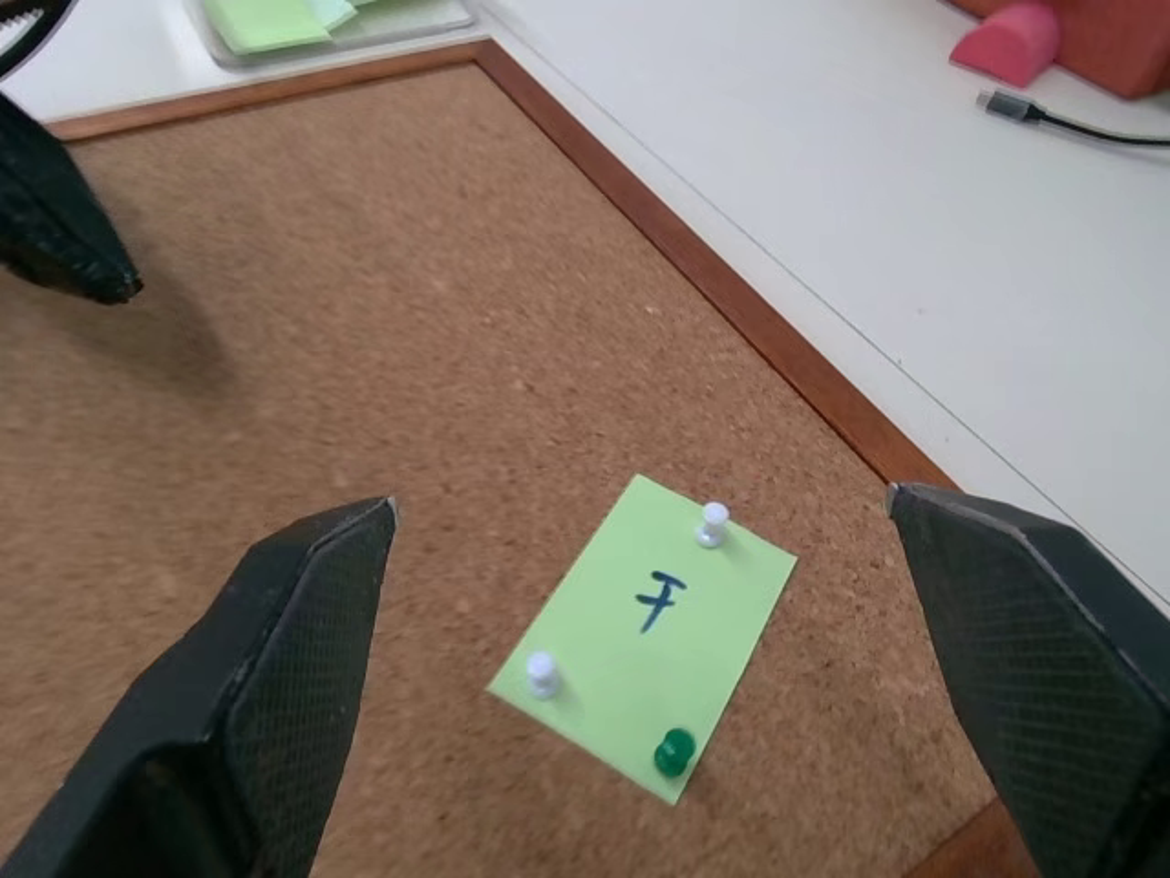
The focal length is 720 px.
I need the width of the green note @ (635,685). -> 2.0 inches
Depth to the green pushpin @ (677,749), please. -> 6.3 inches
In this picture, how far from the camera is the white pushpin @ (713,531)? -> 7.7 inches
